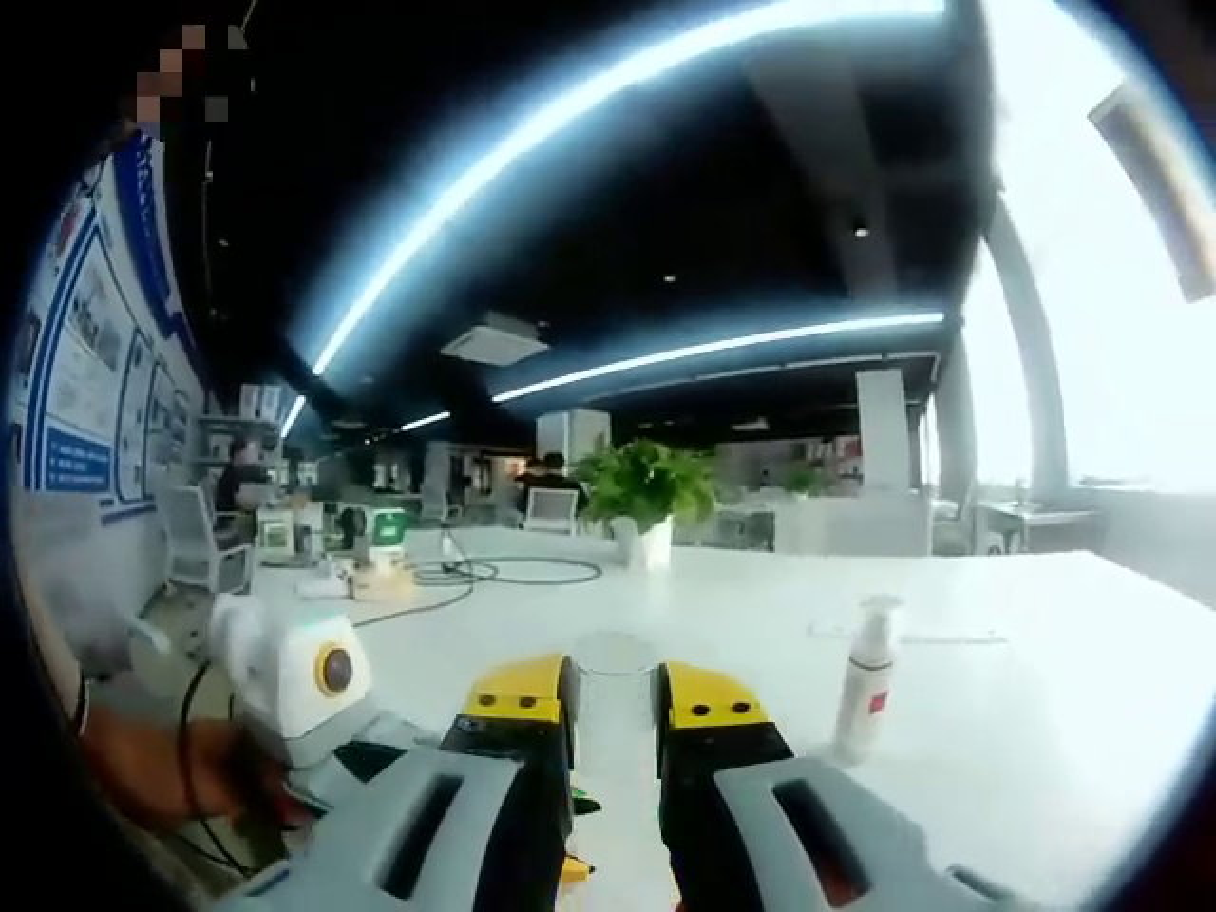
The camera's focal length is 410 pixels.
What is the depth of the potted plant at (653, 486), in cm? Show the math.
True size ≈ 26.2 cm
Endpoints: (609, 524), (693, 453)
Apparent size = √((693 - 609)² + (524 - 453)²) = 110 px
Distance = focal length × true size / apparent size = 410 × 26.2 / 110 = 97.7 cm
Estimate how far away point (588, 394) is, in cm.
502.1
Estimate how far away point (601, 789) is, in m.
0.204
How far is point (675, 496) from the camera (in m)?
0.906
